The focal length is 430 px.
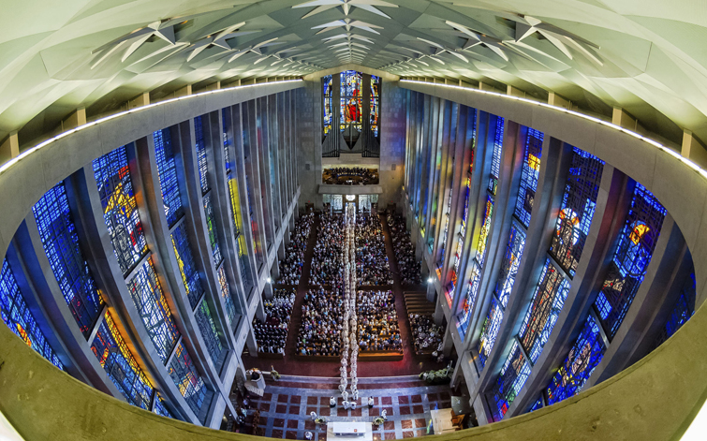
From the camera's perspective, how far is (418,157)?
93.6ft

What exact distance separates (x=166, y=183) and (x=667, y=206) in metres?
11.5

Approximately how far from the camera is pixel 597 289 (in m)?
9.04

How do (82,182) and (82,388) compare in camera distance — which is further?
(82,182)

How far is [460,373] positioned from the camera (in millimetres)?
17162

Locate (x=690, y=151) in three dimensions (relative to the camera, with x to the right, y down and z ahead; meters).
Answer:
(4.17, -0.86, 5.31)

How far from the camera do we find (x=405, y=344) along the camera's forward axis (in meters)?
19.9

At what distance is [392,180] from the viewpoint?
120ft

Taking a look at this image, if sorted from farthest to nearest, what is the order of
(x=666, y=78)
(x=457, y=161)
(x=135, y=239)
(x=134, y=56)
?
(x=457, y=161) > (x=135, y=239) > (x=134, y=56) > (x=666, y=78)

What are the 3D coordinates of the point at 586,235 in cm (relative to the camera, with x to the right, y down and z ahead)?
(515, 33, 950)

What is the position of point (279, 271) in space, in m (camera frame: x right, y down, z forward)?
(-4.40, 3.06, 25.65)

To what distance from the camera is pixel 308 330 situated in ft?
65.7

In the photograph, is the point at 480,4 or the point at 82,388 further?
the point at 480,4

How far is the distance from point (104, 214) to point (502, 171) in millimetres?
10732

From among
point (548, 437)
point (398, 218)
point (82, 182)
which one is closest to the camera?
point (548, 437)

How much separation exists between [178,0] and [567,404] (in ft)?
13.9

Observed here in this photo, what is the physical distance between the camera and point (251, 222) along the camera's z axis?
20.4 m

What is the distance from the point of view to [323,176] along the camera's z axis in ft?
122

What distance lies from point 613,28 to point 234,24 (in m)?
4.84

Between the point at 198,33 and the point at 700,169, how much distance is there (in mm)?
6586

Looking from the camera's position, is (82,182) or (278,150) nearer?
(82,182)

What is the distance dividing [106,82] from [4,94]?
10.7 feet

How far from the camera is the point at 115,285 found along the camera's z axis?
30.0ft
